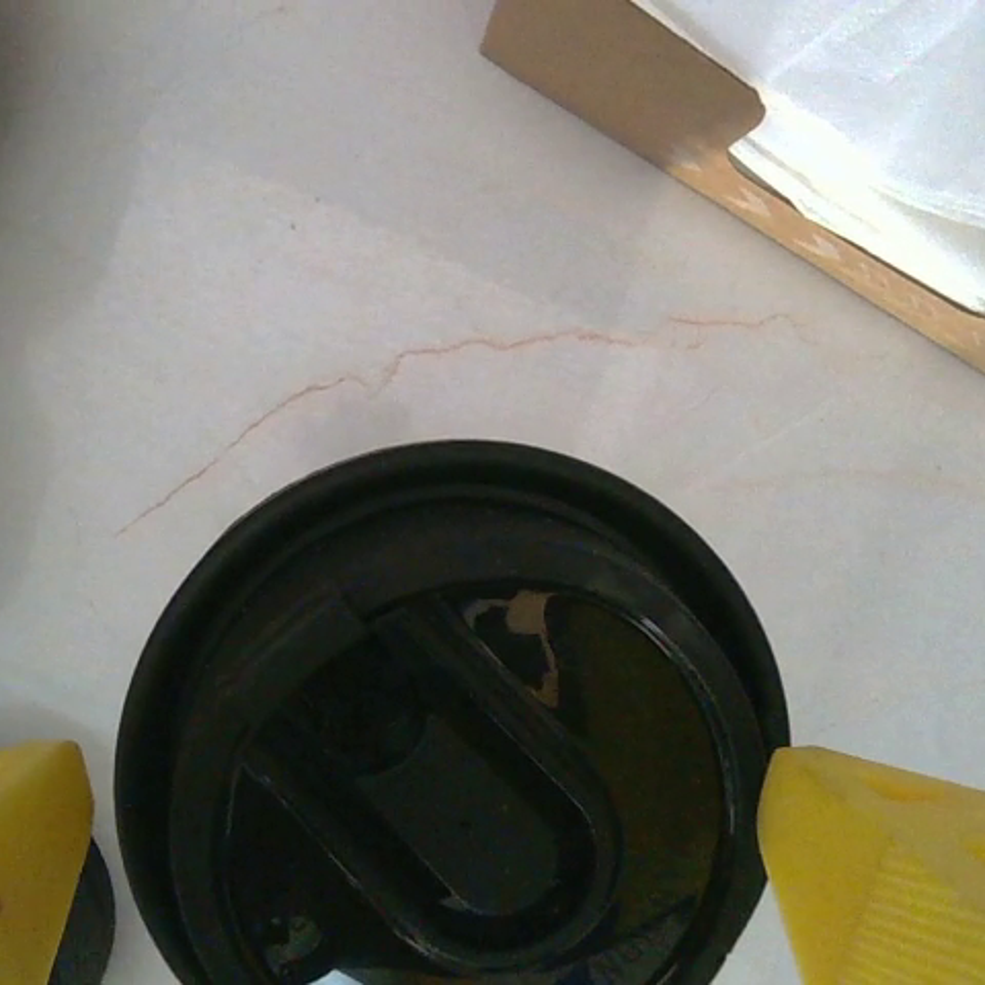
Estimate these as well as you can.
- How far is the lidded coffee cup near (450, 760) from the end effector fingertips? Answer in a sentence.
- The separation between the fingertips and the lidded coffee cup near (450, 760) measures 0.6 cm.
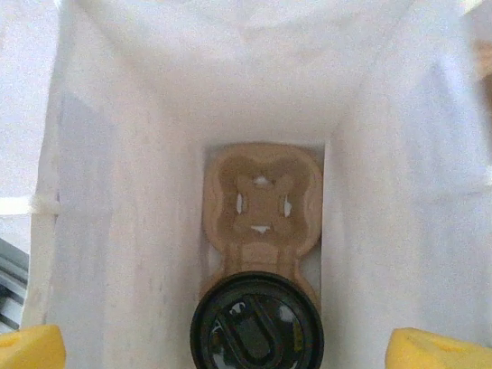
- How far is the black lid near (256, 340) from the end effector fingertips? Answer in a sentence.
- The separation between the fingertips and the black lid near (256, 340) measures 13.8 cm.
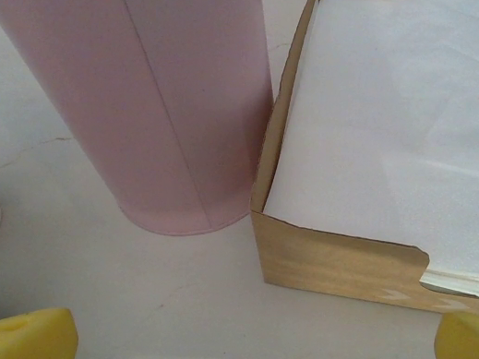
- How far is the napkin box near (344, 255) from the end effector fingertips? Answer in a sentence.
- The separation between the fingertips and the napkin box near (344, 255) measures 4.8 cm.
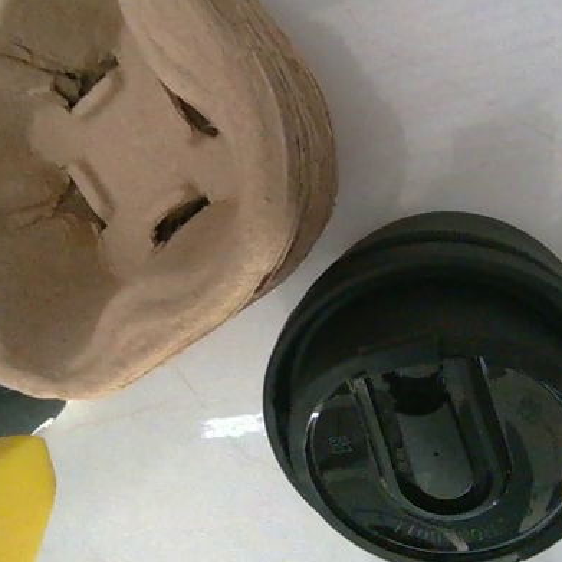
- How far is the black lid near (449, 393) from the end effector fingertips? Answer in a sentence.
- The separation between the fingertips and the black lid near (449, 393) measures 4.2 cm.
